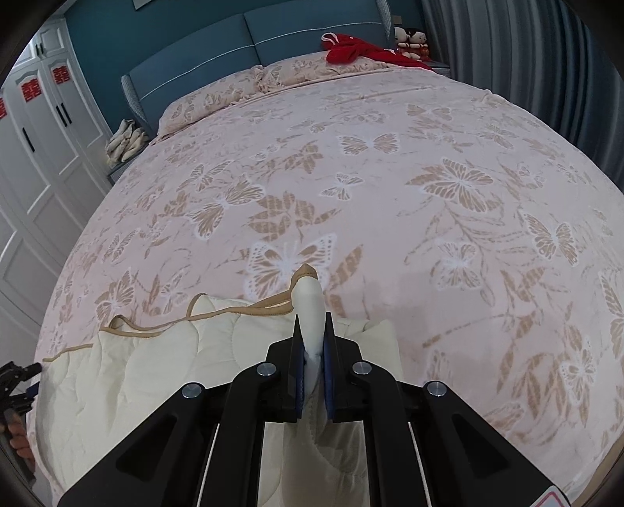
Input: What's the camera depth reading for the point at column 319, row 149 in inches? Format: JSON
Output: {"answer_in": 17.4}
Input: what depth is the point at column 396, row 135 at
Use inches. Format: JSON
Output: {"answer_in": 17.0}
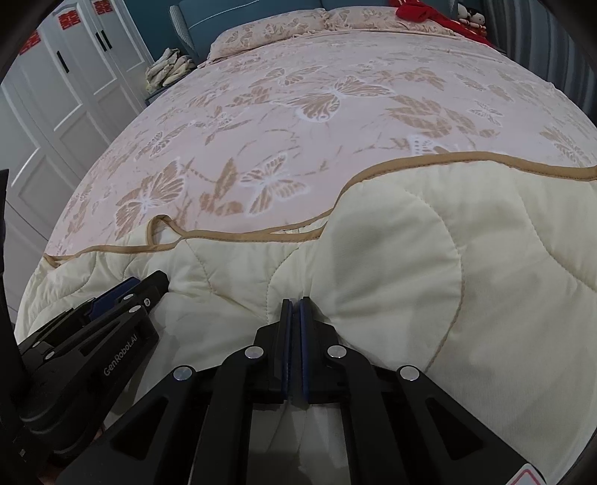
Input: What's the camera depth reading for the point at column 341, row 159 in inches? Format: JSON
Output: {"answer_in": 7.0}
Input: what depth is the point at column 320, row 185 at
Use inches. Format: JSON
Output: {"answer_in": 6.6}
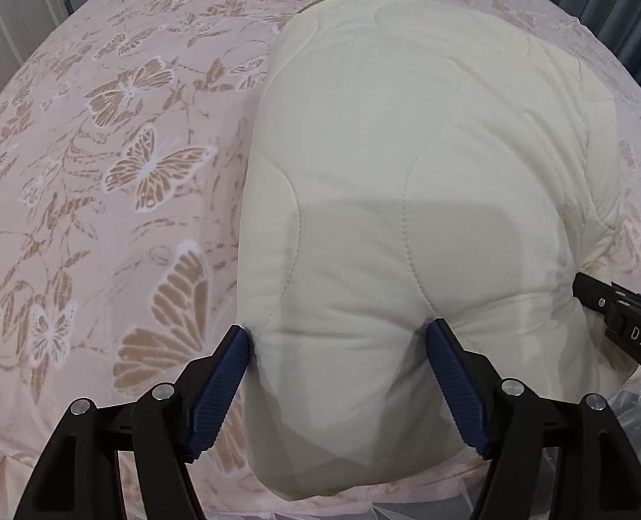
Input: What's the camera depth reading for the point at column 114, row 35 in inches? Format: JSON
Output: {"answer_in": 15.3}
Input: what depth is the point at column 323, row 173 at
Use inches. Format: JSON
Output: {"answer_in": 4.7}
